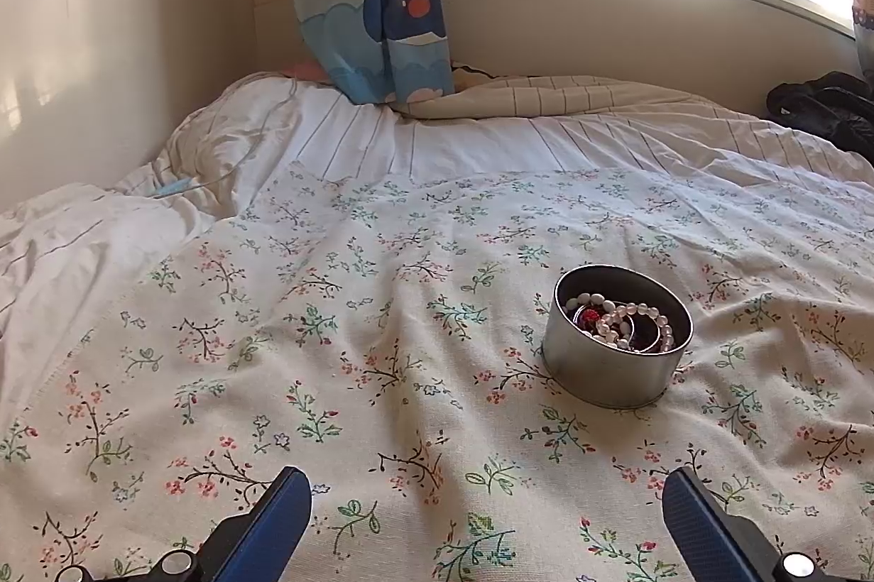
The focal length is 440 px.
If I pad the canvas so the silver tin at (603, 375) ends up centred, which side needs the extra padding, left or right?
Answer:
right
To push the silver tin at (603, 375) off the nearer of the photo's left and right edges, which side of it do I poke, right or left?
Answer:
left
